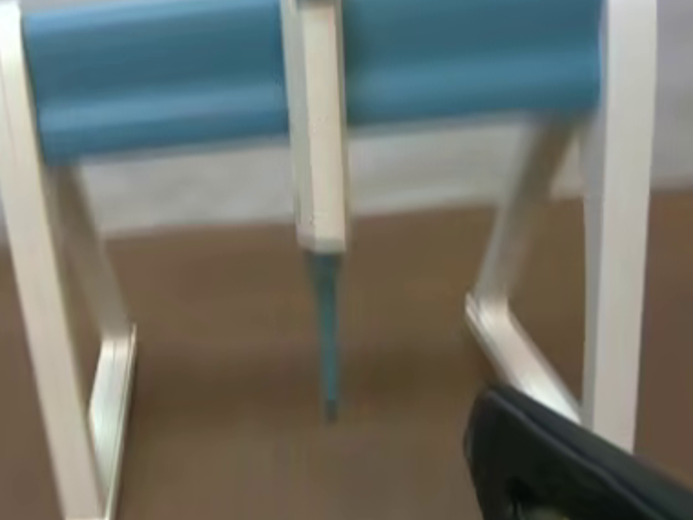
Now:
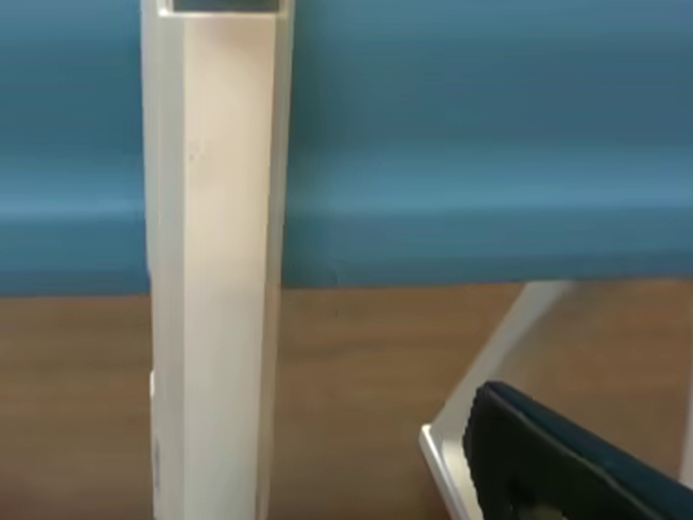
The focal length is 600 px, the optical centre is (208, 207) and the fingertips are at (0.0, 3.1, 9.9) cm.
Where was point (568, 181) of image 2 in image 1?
[487, 64]
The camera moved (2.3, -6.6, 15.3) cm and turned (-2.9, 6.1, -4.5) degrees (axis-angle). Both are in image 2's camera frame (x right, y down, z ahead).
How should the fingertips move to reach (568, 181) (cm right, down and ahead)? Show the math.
Match in image 1: (487, 64)
Lens distortion: small
With the camera's turn undone = (487, 64) rotated by (2.9, -6.1, 4.5) degrees = (427, 58)
Disparity in x = 427 - 568 = -141 px
Pixels from centre = 427 - 208 = 219 px
Depth = (focal length * move right - pixels from centre * move ahead) / disparity = (600 * 2.3 - 219 * 15.3) / (-141) = (1380 - 3350.7) / (-141) = -1970.7 / (-141) = 14.0 cm
Right of the camera = (x - centre x) * depth / focal length = (568 - 208) * 14.0 / 600 = 8.4 cm
Down from the camera = (y - centre y) * depth / focal length = (181 - 207) * 14.0 / 600 = -0.6 cm
From the fingertips = (right, down, depth) - fingertips = (8.4, -0.6, 14.0) - (0.0, 3.1, 9.9) = (8.4, -3.7, 4.1) cm
Would the fingertips close on that exact spot? no
